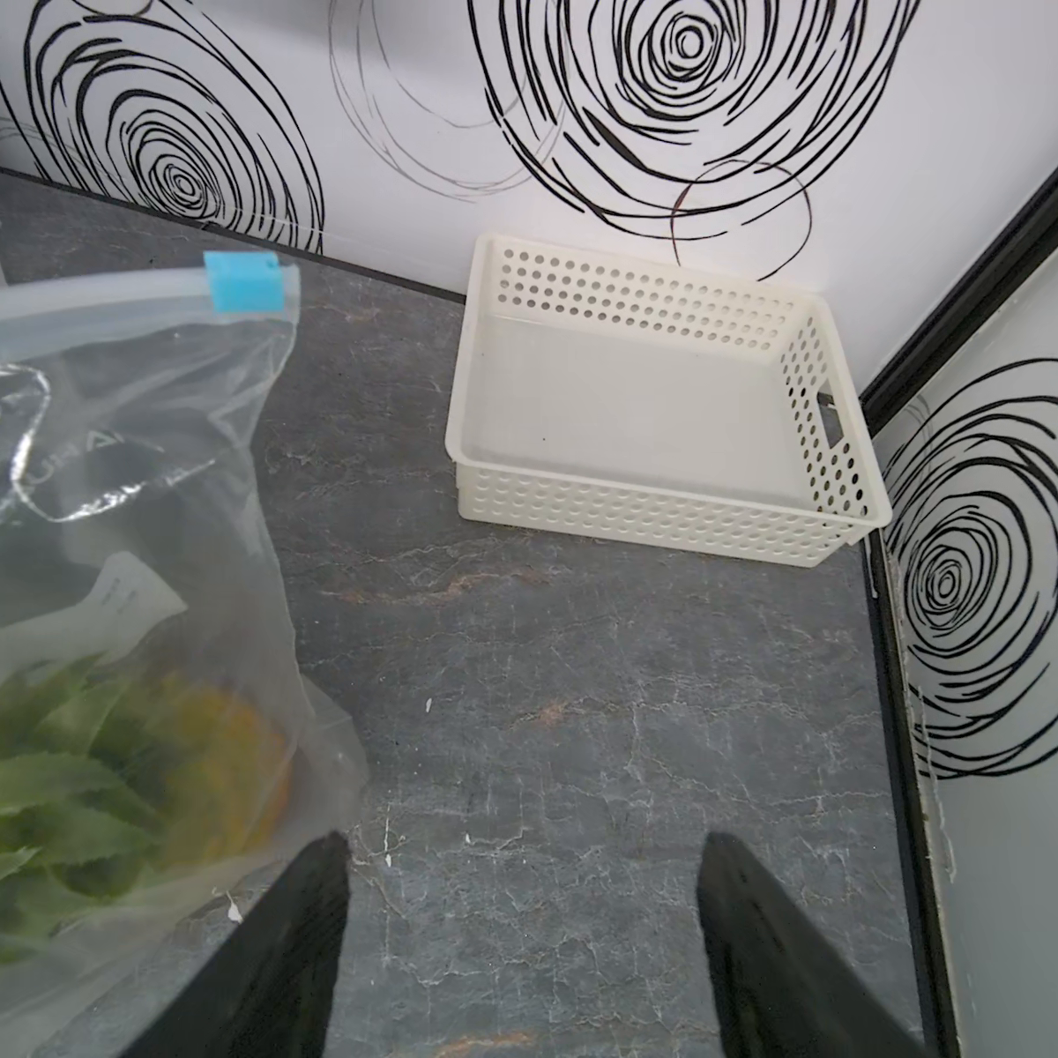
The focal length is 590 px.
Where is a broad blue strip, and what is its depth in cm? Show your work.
Pixel: (244, 277)
Opposite edges: (209, 282), (282, 282)
Span in the image = 282 - 209 = 73 px
Physical span ≈ 1.4 cm
Depth = focal length · physical span / span in the image = 590 · 1.4 / 73 = 11.3 cm
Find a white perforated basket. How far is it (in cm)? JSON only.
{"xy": [656, 402], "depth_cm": 57.4}
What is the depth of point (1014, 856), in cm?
39.0
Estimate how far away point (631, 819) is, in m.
0.39
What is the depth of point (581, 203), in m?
0.55
